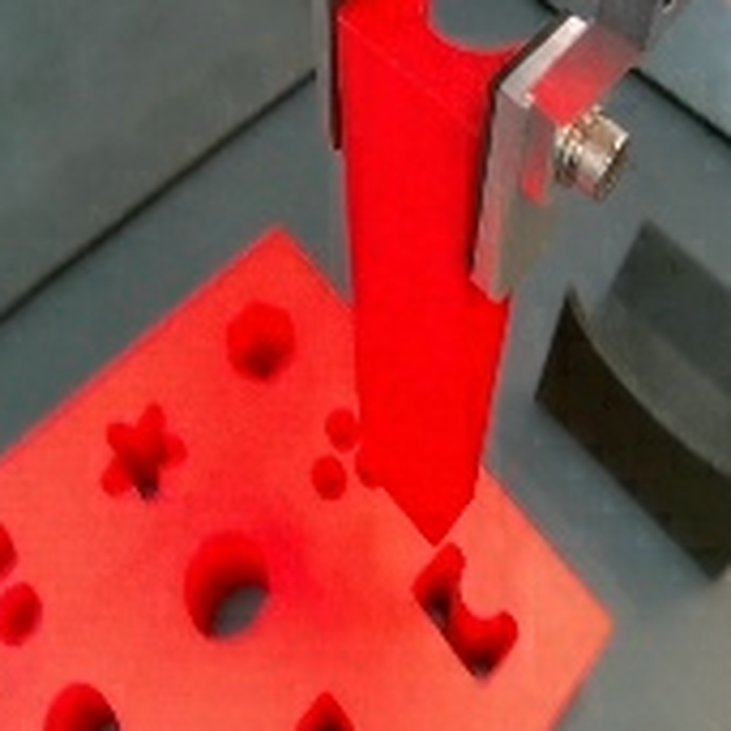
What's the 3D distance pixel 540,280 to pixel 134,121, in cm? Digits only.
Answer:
27.1
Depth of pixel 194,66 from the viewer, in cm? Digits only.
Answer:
44.4
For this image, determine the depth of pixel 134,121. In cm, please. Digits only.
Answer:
42.7
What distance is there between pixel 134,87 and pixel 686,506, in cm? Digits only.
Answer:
37.1
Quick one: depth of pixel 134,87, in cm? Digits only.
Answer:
42.5
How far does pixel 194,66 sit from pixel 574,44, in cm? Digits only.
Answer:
38.5
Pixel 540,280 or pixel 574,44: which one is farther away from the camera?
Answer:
pixel 540,280
